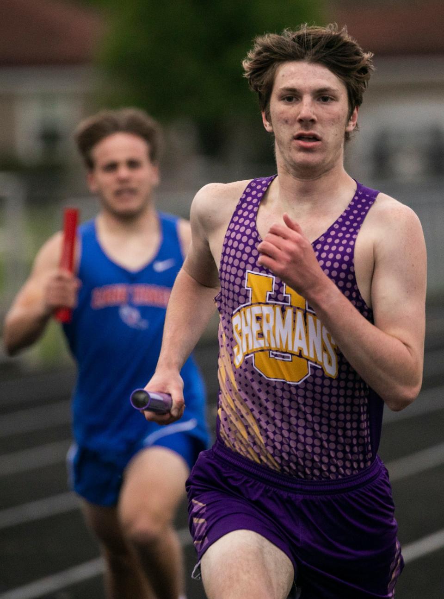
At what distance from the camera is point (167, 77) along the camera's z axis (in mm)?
60156

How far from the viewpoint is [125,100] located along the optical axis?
202ft

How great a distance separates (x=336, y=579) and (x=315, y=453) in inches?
15.0

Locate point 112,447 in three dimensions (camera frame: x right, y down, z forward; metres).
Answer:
(-0.49, 0.66, 9.60)

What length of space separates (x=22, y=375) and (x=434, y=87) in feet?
162

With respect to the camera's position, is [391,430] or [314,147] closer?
[314,147]

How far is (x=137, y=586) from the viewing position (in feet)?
32.2

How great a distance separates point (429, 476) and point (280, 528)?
10.7 m

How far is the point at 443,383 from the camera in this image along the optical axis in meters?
25.6

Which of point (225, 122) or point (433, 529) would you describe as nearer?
point (433, 529)

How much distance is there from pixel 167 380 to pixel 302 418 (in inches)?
17.5

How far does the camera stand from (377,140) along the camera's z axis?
75687mm

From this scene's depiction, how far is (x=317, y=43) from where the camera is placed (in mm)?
5980

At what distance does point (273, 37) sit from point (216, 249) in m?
0.72

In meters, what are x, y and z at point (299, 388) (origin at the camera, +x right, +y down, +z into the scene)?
(0.22, 0.26, 6.15)

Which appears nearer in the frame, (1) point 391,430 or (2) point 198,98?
(1) point 391,430

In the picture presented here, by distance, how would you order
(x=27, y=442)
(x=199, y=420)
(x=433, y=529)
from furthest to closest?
(x=27, y=442) → (x=433, y=529) → (x=199, y=420)

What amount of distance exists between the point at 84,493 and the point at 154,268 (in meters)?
1.11

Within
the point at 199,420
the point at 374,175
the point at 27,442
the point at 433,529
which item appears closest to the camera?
the point at 199,420

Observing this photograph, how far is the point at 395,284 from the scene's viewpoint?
226 inches

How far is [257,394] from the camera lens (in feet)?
20.6

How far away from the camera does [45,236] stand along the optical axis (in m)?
28.7

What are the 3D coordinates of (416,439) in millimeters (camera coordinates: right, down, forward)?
(1765, 1268, 19422)
